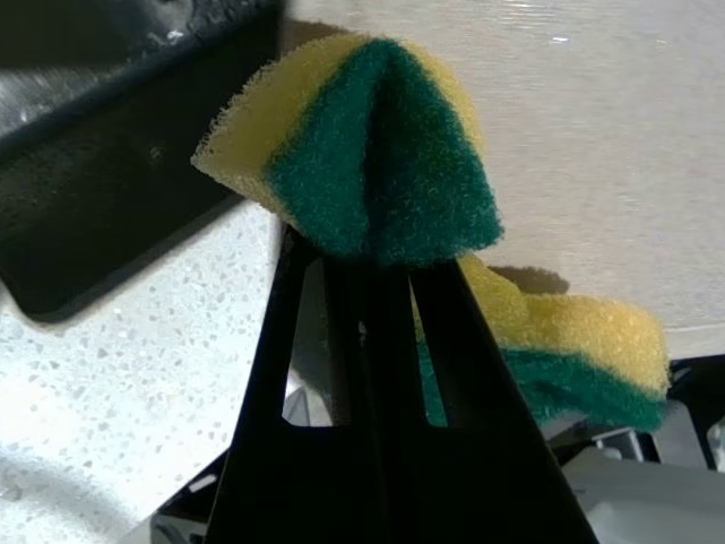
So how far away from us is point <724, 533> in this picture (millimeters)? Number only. 409
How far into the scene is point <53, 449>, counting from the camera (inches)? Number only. 10.7
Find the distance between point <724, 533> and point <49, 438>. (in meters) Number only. 0.343
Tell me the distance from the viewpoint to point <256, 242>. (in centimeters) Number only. 32.3
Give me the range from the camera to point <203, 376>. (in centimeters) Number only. 31.6
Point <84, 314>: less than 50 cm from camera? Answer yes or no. Yes.
